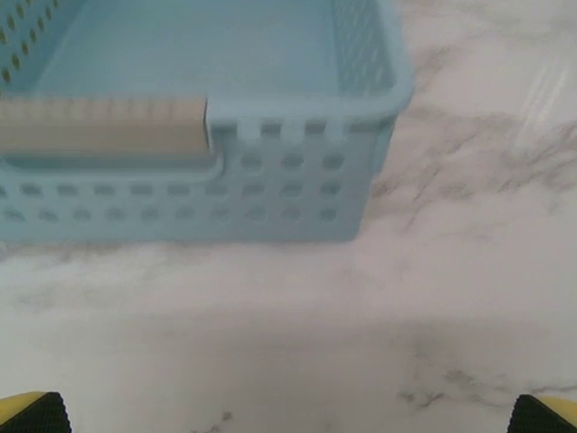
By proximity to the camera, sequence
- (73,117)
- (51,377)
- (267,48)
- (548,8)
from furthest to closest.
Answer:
(548,8) > (267,48) > (51,377) > (73,117)

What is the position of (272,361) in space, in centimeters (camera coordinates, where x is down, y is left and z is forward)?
(5.6, 0.6, 17.7)

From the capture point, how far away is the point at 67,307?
0.639ft

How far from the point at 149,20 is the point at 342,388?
29.4 cm

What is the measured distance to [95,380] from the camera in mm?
173

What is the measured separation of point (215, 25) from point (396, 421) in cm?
28.7

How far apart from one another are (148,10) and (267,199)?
0.24 meters

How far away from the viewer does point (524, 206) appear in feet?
0.74

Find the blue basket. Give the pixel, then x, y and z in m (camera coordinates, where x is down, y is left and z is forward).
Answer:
(163,107), at (-0.033, 0.038, 0.144)

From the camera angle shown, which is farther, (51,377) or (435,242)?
(435,242)

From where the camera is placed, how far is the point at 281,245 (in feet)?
0.70

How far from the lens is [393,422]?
16.1cm

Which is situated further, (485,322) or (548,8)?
(548,8)

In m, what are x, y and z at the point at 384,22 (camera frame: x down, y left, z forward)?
(-0.073, -0.036, 0.179)

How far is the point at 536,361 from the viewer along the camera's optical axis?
0.17 m

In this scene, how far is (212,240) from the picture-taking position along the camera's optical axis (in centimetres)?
21.0

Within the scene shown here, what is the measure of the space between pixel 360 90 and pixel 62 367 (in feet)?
0.57

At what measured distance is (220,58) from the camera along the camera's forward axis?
31.0cm
